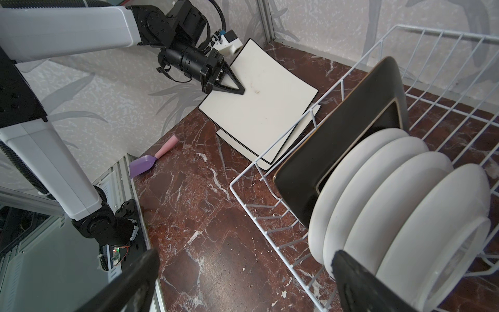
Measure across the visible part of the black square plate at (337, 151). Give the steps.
Actual span ≈ 18.8 cm
Edges: (287, 206), (403, 87)
Apparent span = √((403 - 287)² + (206 - 87)²) = 166 px
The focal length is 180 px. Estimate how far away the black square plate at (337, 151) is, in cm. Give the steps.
Depth = focal length · actual span / apparent span = 180 · 18.8 / 166 = 20.4 cm
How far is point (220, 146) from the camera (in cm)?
52.8
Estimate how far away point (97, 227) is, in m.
0.382
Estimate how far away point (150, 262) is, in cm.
8.6
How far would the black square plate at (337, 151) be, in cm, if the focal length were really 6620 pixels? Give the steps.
Depth = focal length · actual span / apparent span = 6620 · 18.8 / 166 = 749.7 cm
